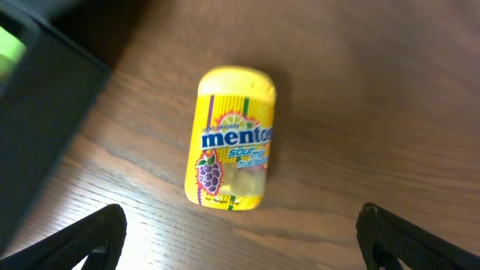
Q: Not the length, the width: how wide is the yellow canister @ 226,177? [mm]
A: Approx. 54 mm
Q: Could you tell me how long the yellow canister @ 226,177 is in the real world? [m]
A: Approx. 0.093 m
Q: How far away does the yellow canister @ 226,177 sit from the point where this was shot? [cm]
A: Approx. 15.2 cm
